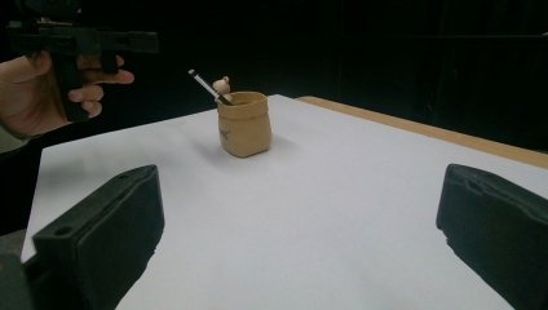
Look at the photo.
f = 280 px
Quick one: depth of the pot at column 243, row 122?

37.8 cm.

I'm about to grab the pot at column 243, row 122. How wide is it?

7.1 cm.

